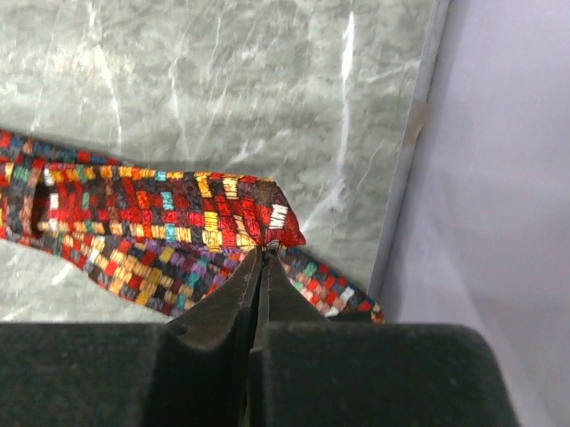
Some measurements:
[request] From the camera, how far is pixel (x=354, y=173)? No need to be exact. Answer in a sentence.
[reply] From the lens, pixel (x=354, y=173) is about 0.22 m away.
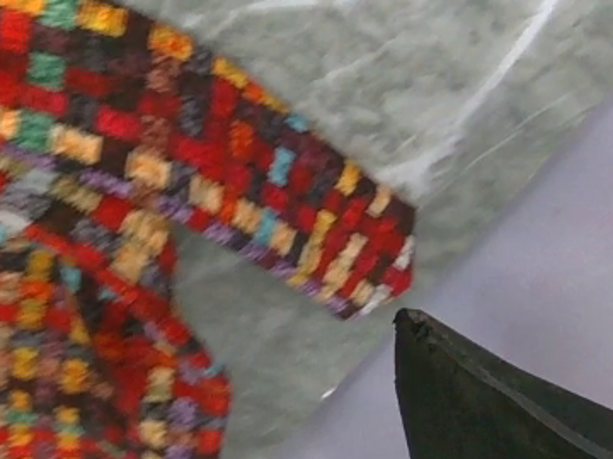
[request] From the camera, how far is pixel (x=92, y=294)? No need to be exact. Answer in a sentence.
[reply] From the lens, pixel (x=92, y=294) is about 0.17 m away.
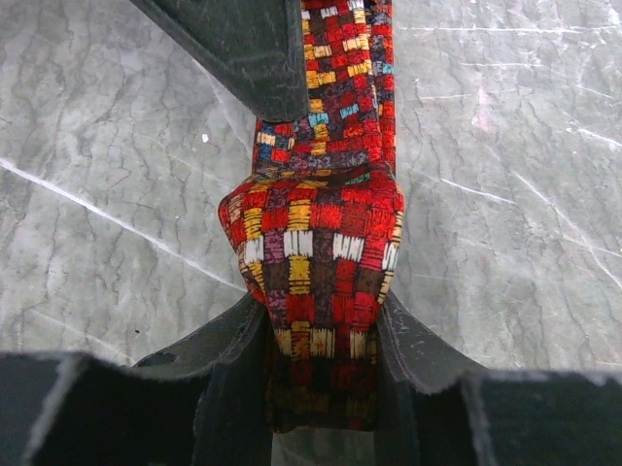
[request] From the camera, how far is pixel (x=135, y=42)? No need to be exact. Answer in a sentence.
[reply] From the lens, pixel (x=135, y=42) is about 0.21 m away.
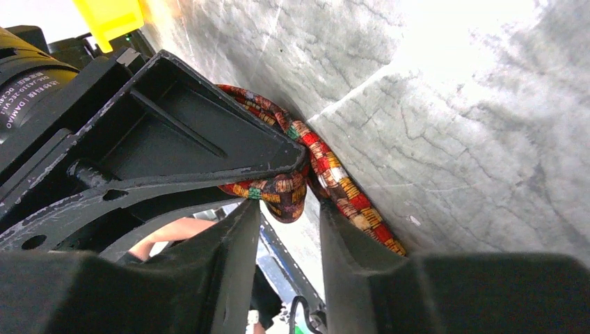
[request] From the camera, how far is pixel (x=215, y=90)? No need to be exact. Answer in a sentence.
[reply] From the lens, pixel (x=215, y=90) is about 0.14 m away.
